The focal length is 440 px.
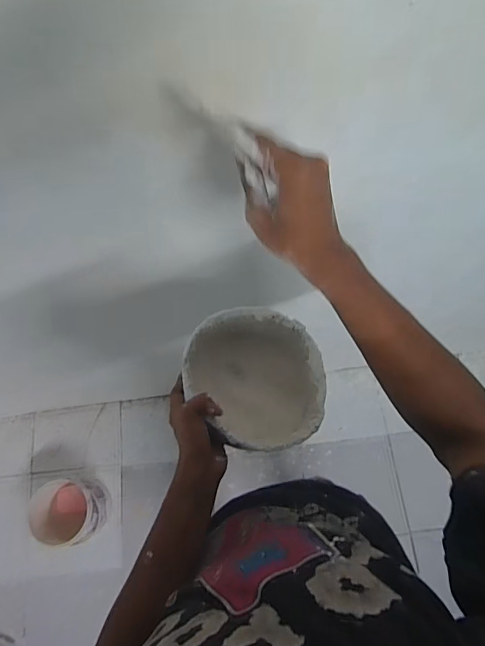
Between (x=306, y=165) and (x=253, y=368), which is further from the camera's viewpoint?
(x=253, y=368)

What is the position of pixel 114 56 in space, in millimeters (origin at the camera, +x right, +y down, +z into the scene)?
(-284, -589, 964)

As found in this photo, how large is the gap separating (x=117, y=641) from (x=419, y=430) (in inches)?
14.17

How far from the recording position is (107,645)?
42.2 centimetres

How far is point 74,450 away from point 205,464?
108.0cm

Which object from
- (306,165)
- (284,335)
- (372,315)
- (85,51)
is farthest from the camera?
(85,51)

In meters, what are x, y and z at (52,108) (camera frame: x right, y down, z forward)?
(-0.430, -0.485, 0.984)

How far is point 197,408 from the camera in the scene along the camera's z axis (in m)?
0.502

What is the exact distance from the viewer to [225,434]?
51.7 cm

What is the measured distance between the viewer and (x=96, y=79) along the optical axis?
1.010 meters

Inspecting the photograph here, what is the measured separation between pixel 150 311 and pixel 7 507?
0.761 m

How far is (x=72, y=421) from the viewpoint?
4.683 feet

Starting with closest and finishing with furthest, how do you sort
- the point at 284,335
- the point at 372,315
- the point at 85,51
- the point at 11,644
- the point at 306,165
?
1. the point at 306,165
2. the point at 372,315
3. the point at 284,335
4. the point at 85,51
5. the point at 11,644

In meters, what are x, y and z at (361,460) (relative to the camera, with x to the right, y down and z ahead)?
(0.358, 0.414, 1.311)

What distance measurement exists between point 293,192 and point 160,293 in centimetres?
106.9

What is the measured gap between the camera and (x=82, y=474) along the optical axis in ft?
4.577

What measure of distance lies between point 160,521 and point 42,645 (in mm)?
1154

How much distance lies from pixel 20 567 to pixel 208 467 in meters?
1.169

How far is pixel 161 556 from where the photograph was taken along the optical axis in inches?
18.18

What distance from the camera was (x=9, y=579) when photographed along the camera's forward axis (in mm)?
1292

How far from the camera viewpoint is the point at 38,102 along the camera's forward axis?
0.962 meters

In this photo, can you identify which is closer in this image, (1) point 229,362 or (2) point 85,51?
(1) point 229,362

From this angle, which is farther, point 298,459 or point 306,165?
point 298,459
